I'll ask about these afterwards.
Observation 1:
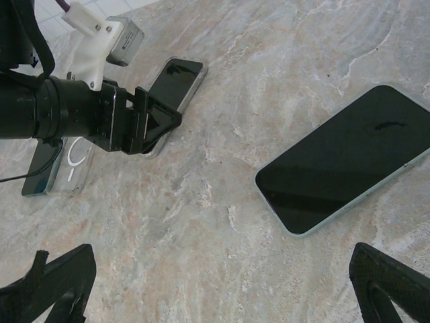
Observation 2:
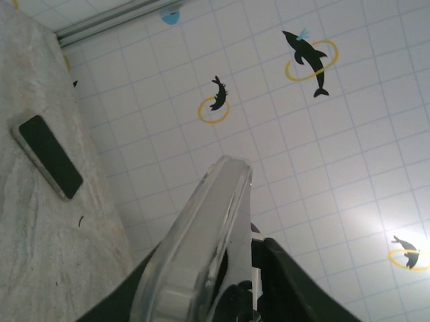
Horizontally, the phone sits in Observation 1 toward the right.
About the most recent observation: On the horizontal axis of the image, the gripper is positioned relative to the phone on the right.
